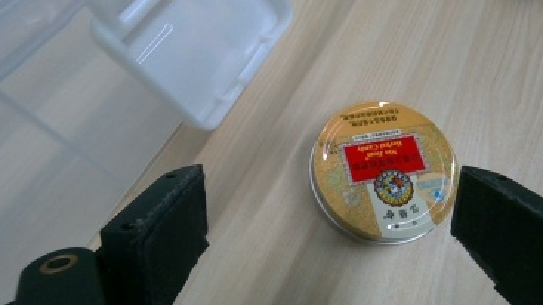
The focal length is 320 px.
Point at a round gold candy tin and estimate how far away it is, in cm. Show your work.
Location: (383, 169)
Endpoints: (383, 102), (383, 243)
Size in pixels = 243 - 102 = 141 px
Physical size ≈ 7.0 cm
Distance from the camera = focal length × physical size / size in pixels = 320 × 7.0 / 141 = 15.9 cm
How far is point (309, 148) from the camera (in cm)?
17.6
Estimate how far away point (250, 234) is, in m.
0.156
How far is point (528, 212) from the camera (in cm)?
7.0
